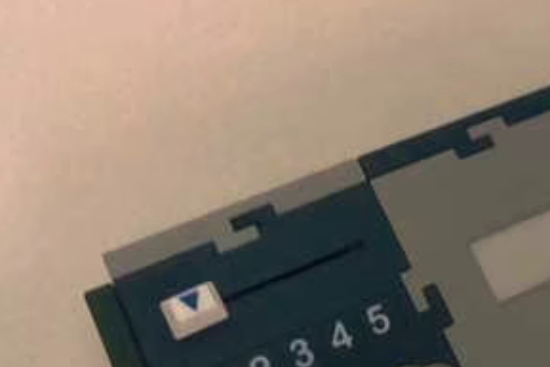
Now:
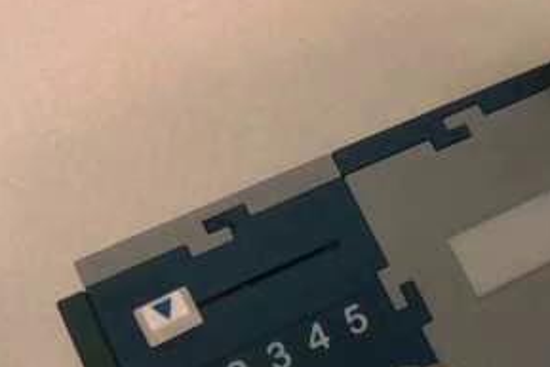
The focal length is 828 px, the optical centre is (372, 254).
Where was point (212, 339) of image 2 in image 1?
[236, 334]
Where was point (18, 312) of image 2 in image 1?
[37, 313]
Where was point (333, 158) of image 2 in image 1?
[359, 163]
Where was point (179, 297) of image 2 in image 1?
[206, 291]
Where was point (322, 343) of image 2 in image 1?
[345, 342]
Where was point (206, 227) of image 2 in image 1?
[233, 225]
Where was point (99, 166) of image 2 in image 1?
[121, 171]
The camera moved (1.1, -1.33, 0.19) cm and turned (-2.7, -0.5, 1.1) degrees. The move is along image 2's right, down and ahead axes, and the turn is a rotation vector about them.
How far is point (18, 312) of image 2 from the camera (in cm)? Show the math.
Same point in image 1: (37, 313)
Lens distortion: small
Without the rotation = (37, 313) rotated by (2.7, 0.5, -1.1) degrees = (47, 280)
Shift in y = 280 - 312 = -32 px
Pixels from centre = 280 - 254 = 26 px
Depth = (focal length * move down - pixels from centre * move ahead) / shift = (828 * (-1.33) - 26 * 0.19) / (-32) = (-1101.24 - 4.94) / (-32) = -1106.18 / (-32) = 34.6 cm
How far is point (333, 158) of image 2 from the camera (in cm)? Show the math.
Same point in image 1: (359, 163)
Lens distortion: small
Without the rotation = (359, 163) rotated by (2.7, 0.5, -1.1) degrees = (364, 123)
Shift in y = 123 - 158 = -35 px
Pixels from centre = 123 - 254 = -131 px
Depth = (focal length * move down - pixels from centre * move ahead) / shift = (828 * (-1.33) - (-131) * 0.19) / (-35) = (-1101.24 - (-24.89)) / (-35) = -1076.35 / (-35) = 30.8 cm
